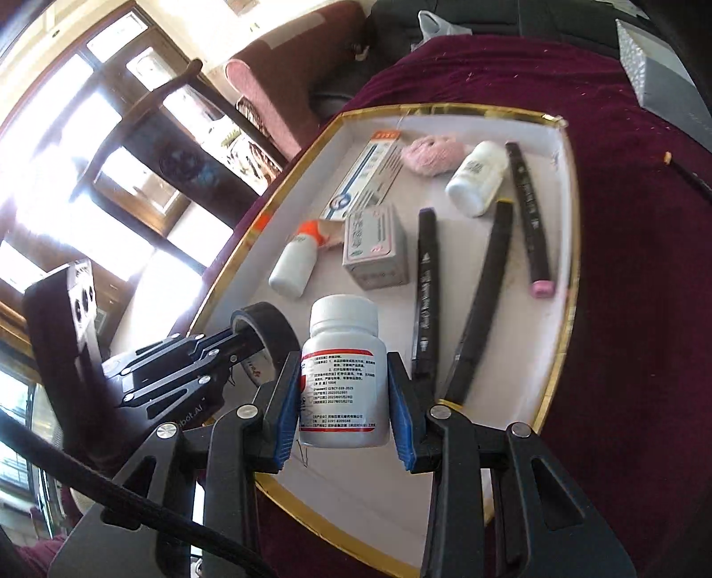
The real width of the white pill bottle is roughly 3.3 cm.
Going straight from the tape at (266, 320) to the white pill bottle at (342, 378) covers 6.8 cm.
